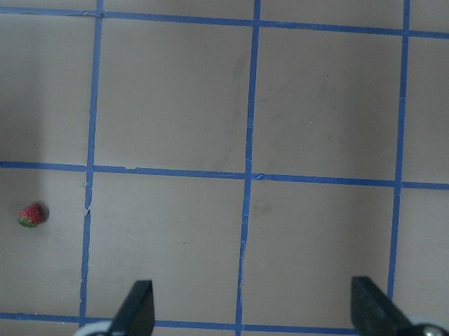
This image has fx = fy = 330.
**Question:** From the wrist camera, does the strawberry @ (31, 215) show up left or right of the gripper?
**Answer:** left

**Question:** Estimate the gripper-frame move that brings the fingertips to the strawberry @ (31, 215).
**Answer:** Left by 29.9 cm, down by 4.3 cm, forward by 31.0 cm.

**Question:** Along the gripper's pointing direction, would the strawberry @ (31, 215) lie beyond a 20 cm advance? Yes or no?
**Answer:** Yes.

